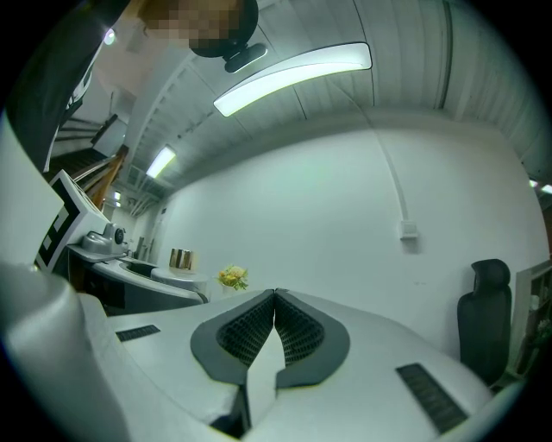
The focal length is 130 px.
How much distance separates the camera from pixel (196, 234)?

Pixel (196, 234) sits about 1.308 m away.

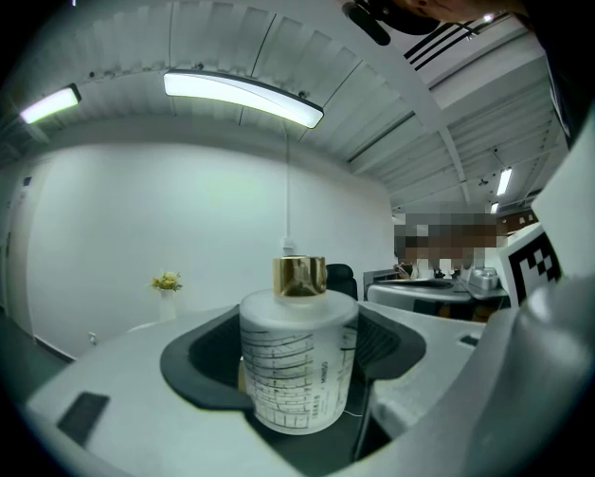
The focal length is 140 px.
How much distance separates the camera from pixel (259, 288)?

Pixel (259, 288) sits about 1.077 m away.

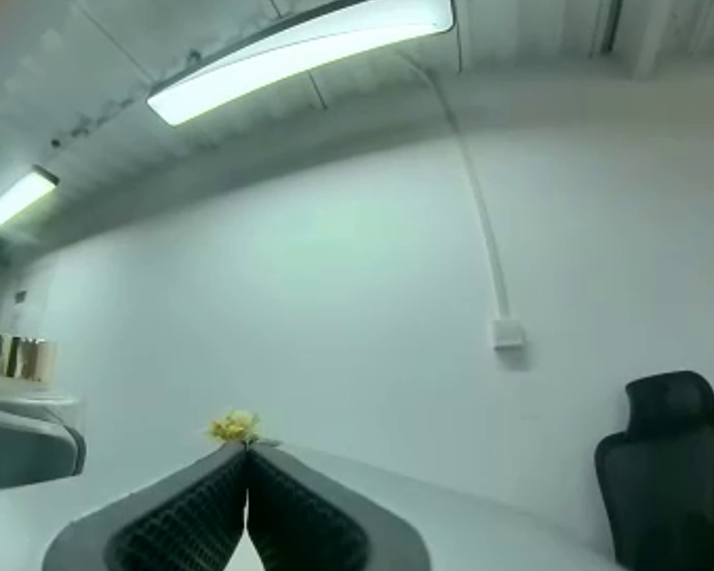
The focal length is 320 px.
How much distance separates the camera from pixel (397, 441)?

Pixel (397, 441) sits about 1.033 m away.

